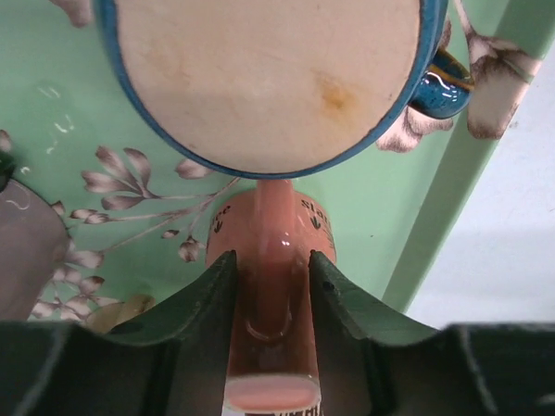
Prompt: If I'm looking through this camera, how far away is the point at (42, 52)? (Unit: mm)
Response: 136

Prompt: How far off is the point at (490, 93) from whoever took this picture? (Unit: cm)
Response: 14

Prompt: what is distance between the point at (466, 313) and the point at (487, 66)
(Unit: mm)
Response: 210

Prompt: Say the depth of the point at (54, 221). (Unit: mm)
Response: 192

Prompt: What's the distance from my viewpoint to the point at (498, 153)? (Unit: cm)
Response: 18

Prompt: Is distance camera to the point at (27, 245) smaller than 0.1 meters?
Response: No

